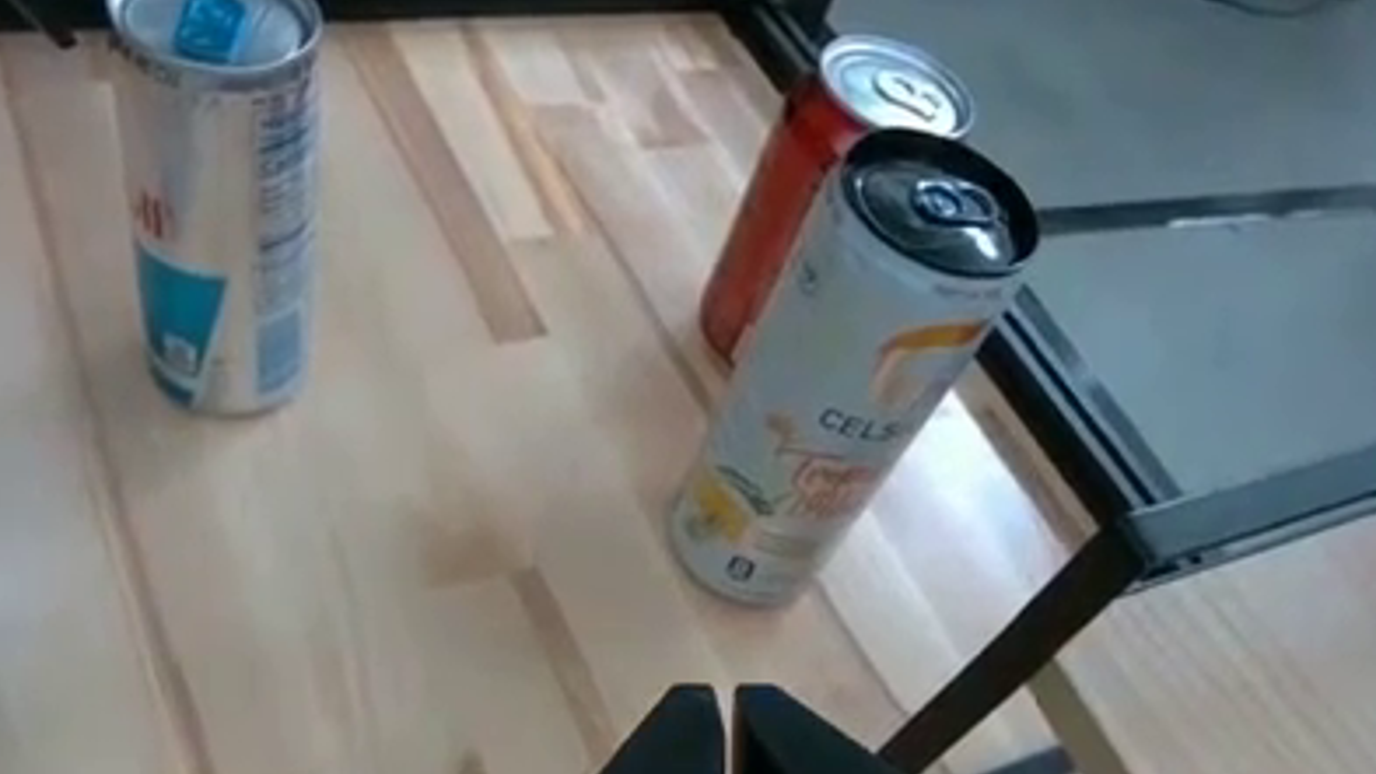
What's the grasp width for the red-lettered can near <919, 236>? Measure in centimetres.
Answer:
5.3 centimeters.
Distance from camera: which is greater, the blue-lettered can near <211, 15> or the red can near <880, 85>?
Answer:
The red can.
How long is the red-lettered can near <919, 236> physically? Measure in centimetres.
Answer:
15.5 centimeters.
